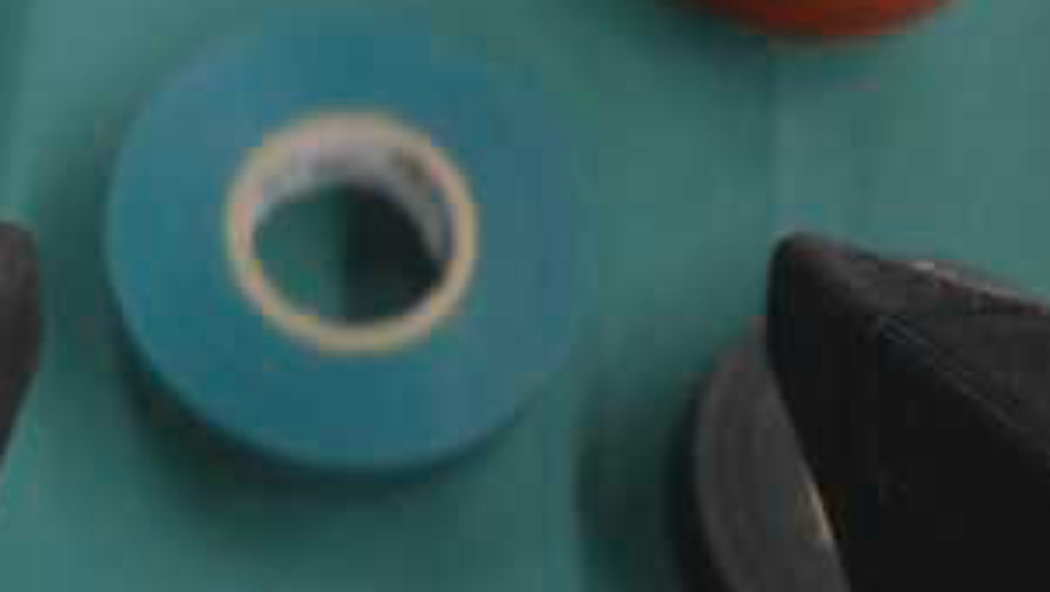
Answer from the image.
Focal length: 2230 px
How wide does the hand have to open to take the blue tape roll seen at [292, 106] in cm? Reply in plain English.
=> The real width of the blue tape roll seen at [292, 106] is roughly 7.1 cm.
